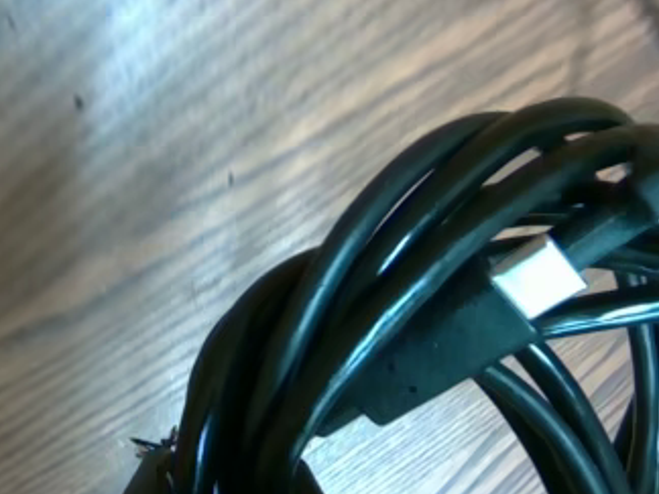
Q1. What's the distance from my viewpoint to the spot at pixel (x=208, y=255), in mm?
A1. 230

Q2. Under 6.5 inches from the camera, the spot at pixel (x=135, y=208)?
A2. no

